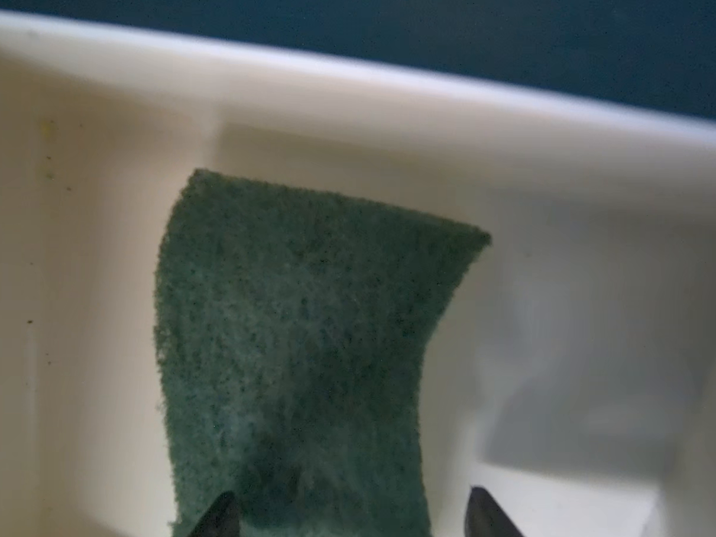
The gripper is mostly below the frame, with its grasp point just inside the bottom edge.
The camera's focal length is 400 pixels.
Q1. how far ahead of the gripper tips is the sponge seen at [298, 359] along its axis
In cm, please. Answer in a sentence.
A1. Looking down the gripper's axis, the fingertips are behind the sponge seen at [298, 359] by 1.6 cm.

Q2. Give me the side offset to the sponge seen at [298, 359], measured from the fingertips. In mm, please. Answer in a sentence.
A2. The sideways correction needed to align the end effector with the sponge seen at [298, 359] is 11 mm to the left.

